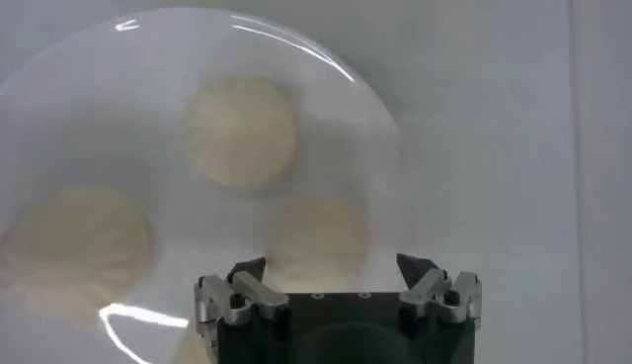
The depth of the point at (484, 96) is 295 mm.
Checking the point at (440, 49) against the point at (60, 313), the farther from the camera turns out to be the point at (440, 49).
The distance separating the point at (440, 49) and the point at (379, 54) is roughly 59 mm.
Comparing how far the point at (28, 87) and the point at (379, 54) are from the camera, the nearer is the point at (28, 87).
